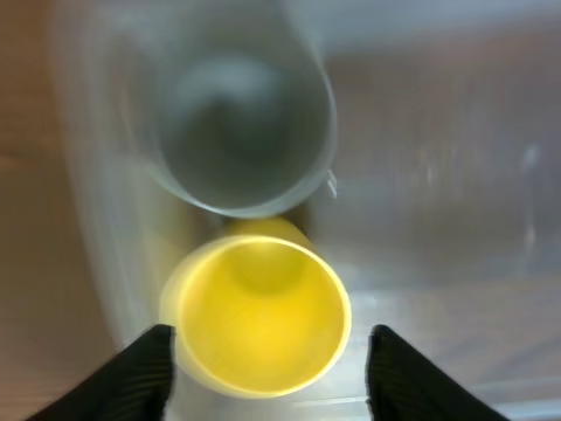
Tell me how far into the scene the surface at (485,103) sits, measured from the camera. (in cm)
23.6 centimeters
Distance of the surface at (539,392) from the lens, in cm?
27.0 centimeters
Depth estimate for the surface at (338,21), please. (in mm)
228 millimeters
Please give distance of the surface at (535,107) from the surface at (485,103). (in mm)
30 millimeters
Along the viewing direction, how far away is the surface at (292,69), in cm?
23.4 centimeters
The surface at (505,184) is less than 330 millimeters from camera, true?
yes
